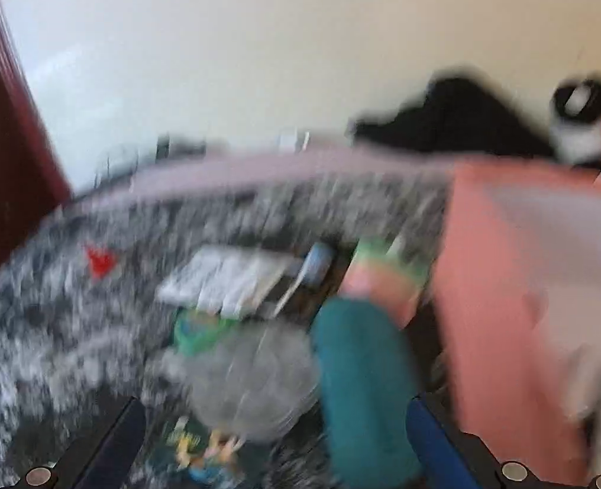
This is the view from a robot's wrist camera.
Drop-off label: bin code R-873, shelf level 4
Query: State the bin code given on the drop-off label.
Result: The bin code is R-873.
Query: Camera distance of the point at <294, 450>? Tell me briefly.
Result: The camera is separated from the point at <294, 450> by 0.231 m.
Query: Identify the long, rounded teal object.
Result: It looks like a teal case or pouch with rounded ends, though the blur makes it hard to be certain.
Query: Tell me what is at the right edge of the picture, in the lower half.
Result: It is an open pink box with a pale interior.
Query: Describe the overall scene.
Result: A blurry view shows assorted small items spread over a black, white and grey mottled surface, including something clear and rounded and a small red item off to the left. A plain pale wall rises behind, with dark, soft-looking shapes in front of it on the right.
